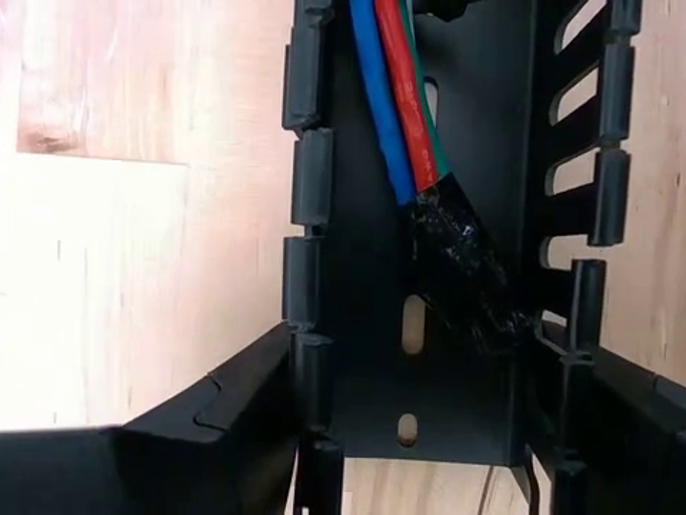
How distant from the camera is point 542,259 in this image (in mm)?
92

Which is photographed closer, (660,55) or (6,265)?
(660,55)

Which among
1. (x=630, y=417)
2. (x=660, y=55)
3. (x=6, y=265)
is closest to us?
(x=630, y=417)

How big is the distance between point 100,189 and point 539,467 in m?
0.119

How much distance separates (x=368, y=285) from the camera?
0.103m

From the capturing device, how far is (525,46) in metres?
0.099

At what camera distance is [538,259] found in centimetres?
9.2

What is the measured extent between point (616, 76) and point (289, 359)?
0.072 m

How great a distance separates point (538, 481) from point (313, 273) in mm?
72

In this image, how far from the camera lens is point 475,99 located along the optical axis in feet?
0.331

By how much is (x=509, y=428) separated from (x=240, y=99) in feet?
0.315

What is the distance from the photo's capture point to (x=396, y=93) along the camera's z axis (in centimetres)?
9.2

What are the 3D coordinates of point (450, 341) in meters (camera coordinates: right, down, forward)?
(0.024, 0.019, 0.102)

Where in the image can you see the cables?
[413, 116]

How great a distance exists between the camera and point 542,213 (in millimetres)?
92

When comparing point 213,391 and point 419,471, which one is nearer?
point 213,391

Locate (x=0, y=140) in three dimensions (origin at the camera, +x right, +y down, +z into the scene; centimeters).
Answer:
(-8.1, -2.8, 11.5)

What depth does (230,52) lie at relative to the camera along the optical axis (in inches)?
4.21
